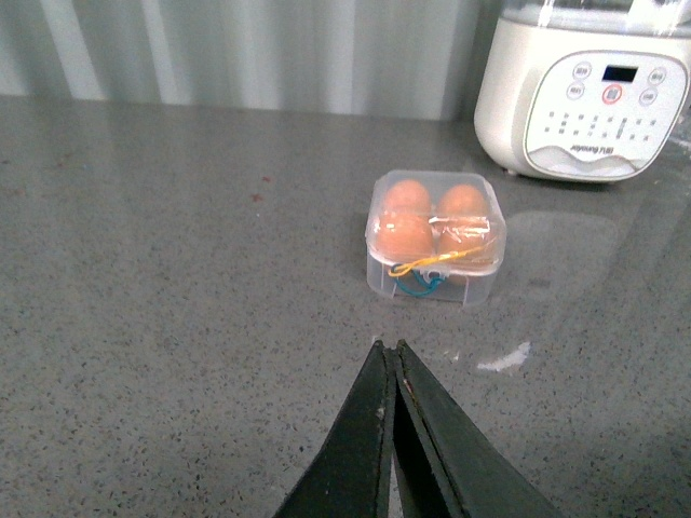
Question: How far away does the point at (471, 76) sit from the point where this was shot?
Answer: Maybe 27.5 inches.

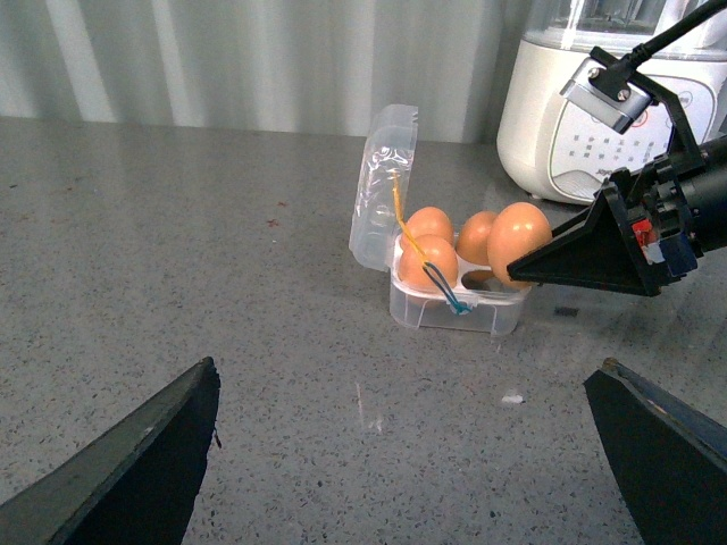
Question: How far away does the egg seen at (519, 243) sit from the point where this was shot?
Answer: Maybe 11.4 inches.

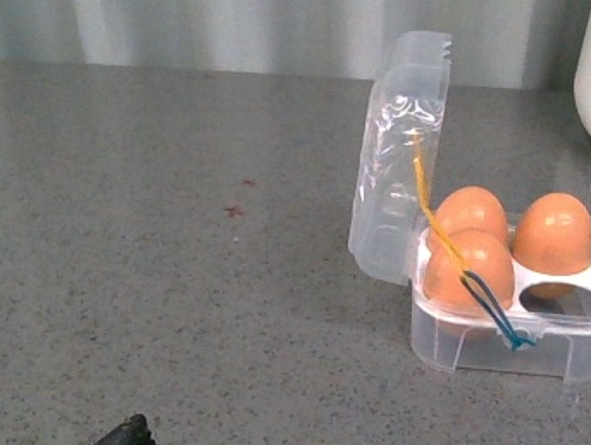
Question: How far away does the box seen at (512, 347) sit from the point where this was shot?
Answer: Maybe 11.6 inches.

